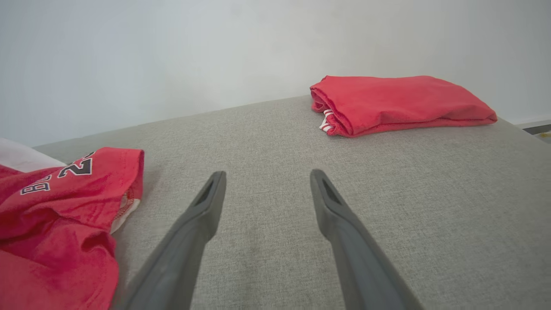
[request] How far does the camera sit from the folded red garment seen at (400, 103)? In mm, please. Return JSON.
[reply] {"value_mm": 264}
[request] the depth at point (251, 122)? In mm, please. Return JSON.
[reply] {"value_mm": 330}
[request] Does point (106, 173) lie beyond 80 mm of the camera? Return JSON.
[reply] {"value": true}
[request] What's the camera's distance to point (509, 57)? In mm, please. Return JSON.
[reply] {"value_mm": 535}
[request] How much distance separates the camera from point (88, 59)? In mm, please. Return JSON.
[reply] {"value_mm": 477}
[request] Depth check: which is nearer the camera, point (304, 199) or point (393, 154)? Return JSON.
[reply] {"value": "point (304, 199)"}
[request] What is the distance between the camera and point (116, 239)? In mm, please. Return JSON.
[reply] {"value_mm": 184}
